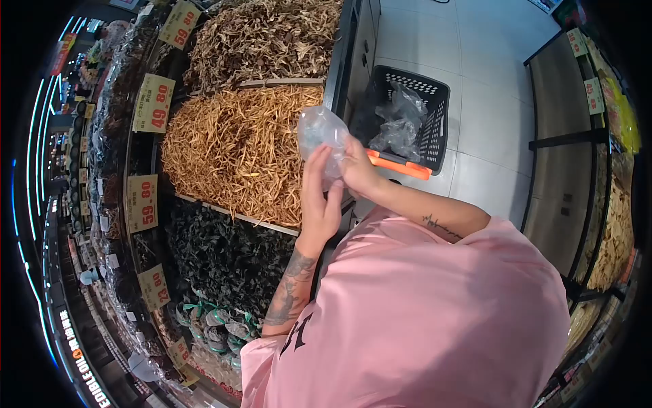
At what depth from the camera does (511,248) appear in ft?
0.531

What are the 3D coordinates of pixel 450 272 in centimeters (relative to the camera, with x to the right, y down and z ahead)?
(12.3, 7.4, 18.1)

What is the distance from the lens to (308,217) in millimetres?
321

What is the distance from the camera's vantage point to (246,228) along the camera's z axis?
25.55 inches

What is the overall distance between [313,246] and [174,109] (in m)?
0.818

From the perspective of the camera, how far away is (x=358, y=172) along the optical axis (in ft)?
1.028

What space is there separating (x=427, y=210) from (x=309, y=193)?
0.194 meters

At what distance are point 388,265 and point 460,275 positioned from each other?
101 mm

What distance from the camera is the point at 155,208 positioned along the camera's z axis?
61.5 centimetres

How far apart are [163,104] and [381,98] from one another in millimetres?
1144

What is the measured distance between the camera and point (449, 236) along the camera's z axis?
318mm

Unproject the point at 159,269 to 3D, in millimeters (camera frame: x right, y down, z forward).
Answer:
(-774, 311, 657)

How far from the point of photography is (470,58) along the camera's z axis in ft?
3.561

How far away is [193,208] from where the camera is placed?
66.1 cm

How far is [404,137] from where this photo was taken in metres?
1.114

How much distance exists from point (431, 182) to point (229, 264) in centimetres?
129.7

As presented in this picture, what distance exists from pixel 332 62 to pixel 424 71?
1.099 m

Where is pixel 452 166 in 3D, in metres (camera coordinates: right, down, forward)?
(0.840, -0.236, 1.253)
